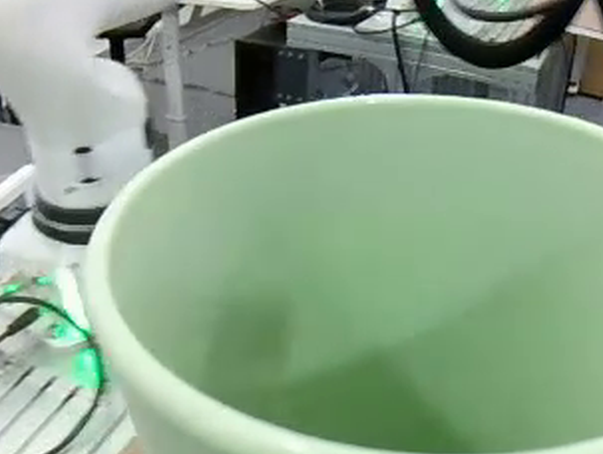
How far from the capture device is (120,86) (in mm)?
587

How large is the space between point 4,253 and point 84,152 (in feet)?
0.579

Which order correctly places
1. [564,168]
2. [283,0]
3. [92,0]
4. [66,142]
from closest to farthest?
[564,168], [92,0], [66,142], [283,0]

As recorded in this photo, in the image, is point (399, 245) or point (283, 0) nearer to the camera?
point (399, 245)

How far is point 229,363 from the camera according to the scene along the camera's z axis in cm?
11.7

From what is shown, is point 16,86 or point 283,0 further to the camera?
point 283,0

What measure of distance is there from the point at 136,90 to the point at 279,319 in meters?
0.527

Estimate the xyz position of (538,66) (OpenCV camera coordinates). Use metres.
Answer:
(0.491, -0.348, 1.433)

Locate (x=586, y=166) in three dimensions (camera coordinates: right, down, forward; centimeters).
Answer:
(4.3, -1.0, 10.4)

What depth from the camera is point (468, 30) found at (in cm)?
158.9

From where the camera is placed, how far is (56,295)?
0.653 metres

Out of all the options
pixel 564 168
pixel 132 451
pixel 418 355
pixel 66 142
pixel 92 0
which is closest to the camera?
pixel 564 168

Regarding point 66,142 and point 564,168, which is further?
point 66,142

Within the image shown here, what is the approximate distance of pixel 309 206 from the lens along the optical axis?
0.383 ft

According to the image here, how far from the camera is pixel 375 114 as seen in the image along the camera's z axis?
0.371 feet

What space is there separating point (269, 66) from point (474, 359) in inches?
85.11

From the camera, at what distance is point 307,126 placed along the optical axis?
11.1 centimetres

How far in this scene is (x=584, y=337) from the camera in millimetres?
110

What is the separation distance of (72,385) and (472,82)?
47.10 inches

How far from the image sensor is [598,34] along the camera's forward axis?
4.197ft

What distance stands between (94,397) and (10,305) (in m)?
0.129

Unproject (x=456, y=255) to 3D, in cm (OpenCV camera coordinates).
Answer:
(2.7, 0.5, 12.2)

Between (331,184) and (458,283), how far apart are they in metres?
0.029
